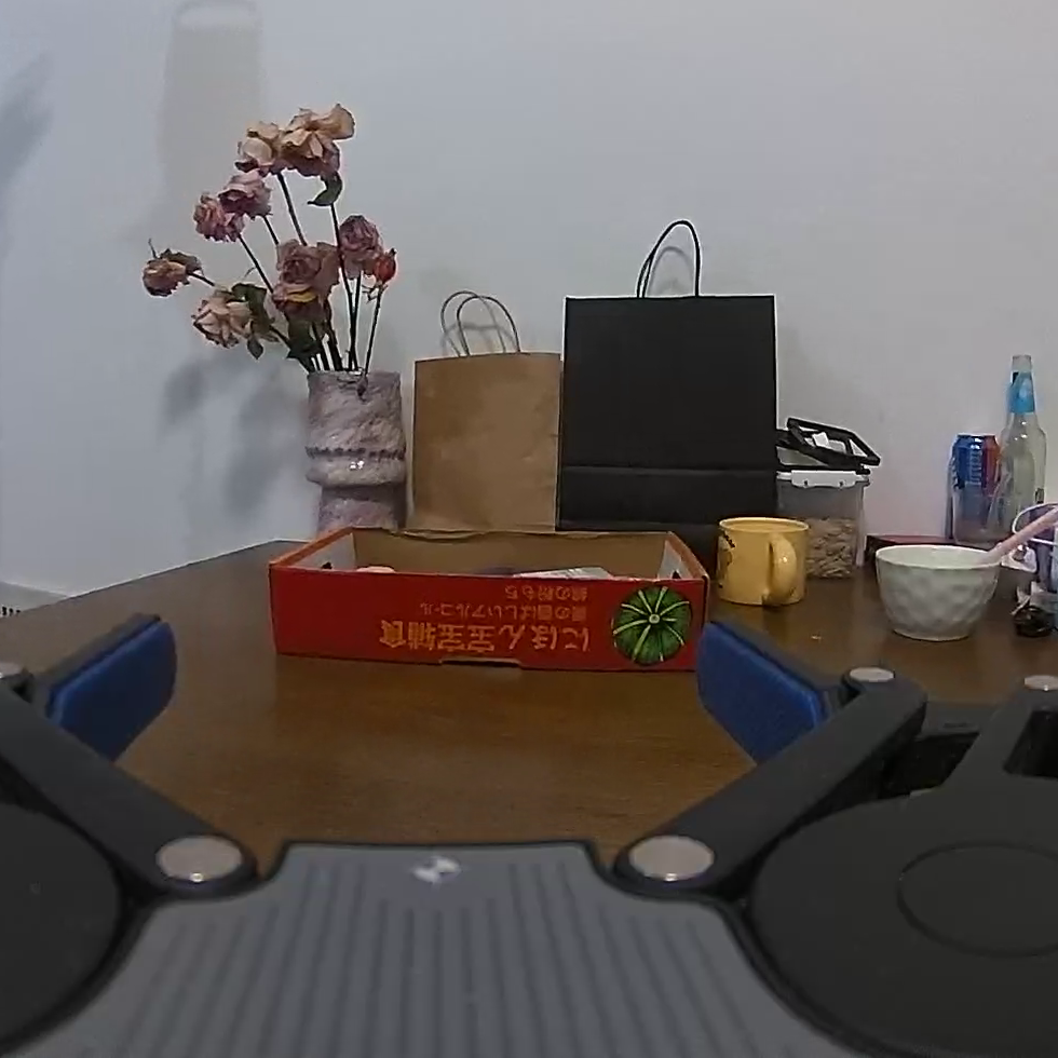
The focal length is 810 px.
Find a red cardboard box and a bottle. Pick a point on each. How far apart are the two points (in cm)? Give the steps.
Red cardboard box: pixel (464, 597), depth ≈ 57.2 cm
Bottle: pixel (1021, 436), depth ≈ 80.0 cm
Gap in the image plane ≈ 70.4 cm
Depth gap = 80.0 - 57.2 = 22.8 cm
Distance = √(gap in the image plane² + depth gap²) = √(70.4² + 22.8²) = 74.0 cm
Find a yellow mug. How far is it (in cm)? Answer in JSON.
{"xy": [763, 553], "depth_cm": 73.0}
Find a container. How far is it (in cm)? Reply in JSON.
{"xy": [824, 500], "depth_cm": 83.8}
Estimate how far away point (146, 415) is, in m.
1.27
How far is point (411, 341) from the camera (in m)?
1.11
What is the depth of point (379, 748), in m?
0.43
